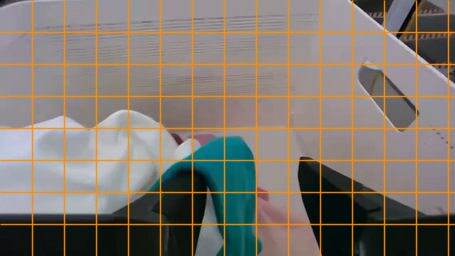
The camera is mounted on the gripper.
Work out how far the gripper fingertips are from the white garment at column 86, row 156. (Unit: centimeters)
13.0 cm
